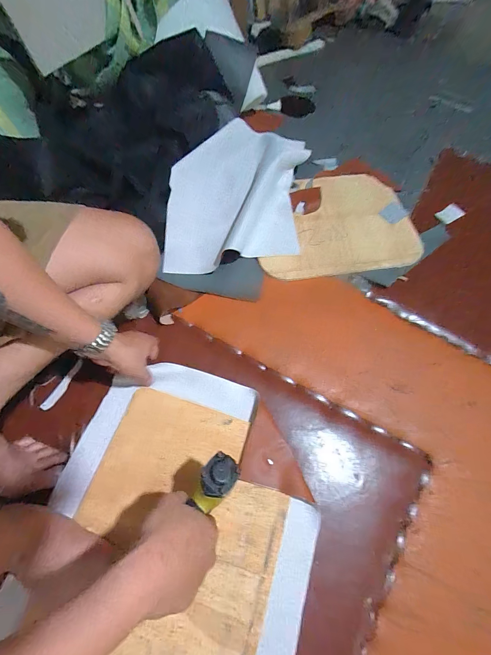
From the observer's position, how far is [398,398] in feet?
1.82

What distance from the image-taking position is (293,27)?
96.5cm

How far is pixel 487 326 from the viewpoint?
61.5 cm

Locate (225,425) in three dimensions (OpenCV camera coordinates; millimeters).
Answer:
(-35, 176, 521)

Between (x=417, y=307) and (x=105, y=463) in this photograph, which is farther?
(x=417, y=307)

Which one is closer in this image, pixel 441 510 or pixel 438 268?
pixel 441 510

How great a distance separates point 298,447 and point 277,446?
0.04 meters

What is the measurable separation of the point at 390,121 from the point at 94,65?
994 millimetres

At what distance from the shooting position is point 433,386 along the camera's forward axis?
564mm

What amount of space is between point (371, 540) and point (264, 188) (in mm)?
780

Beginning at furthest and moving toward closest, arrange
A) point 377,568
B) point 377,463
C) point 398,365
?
point 398,365 → point 377,463 → point 377,568

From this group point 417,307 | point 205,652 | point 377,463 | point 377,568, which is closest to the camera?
point 205,652

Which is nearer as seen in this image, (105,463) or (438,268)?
(105,463)

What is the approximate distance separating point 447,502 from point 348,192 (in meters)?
0.74

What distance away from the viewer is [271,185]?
76.7cm

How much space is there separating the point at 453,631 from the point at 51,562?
0.57 meters

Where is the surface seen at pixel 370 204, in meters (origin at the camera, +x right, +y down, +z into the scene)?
(0.338, -0.331, 0.779)

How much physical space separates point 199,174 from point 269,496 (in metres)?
0.72

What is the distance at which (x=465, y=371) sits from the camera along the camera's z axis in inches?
22.82

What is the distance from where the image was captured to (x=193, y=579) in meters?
0.31

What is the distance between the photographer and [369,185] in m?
0.82

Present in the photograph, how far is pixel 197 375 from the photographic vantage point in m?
0.56

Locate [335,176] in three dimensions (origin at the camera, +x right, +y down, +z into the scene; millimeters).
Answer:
(256, -430, 824)
